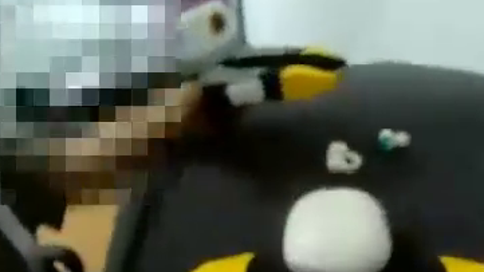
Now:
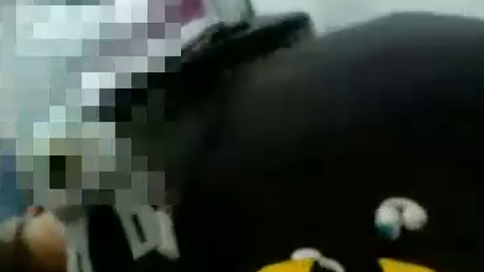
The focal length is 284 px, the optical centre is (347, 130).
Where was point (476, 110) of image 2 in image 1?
[440, 109]
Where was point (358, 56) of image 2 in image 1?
[355, 83]
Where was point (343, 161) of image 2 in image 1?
[352, 125]
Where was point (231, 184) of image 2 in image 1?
[266, 134]
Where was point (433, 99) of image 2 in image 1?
[411, 104]
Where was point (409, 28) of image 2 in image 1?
[395, 71]
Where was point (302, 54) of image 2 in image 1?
hidden
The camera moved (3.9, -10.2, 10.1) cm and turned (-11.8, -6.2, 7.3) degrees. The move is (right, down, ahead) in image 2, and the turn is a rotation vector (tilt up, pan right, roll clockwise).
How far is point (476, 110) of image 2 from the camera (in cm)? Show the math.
Same point in image 1: (440, 109)
Lens distortion: too large to triangulate
Depth by eye ≈ 23.6 cm
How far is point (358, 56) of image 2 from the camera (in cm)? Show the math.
Same point in image 1: (355, 83)
Lens distortion: small
Without the rotation = (355, 83) rotated by (11.8, 6.2, -7.3) degrees = (377, 17)
Shift in y = 17 − 56 = -39 px
Pixels from centre = 17 − 130 = -113 px
Depth = (focal length × move down − pixels from centre × move ahead) / shift = (284 × (-10.2) − (-113) × 10.1) / (-39) = (-2896.8 − (-1141.3)) / (-39) = -1755.5 / (-39) = 45.0 cm
